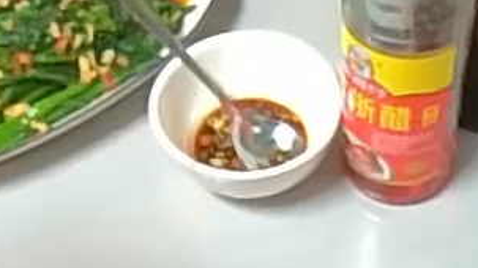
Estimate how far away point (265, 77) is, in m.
0.528
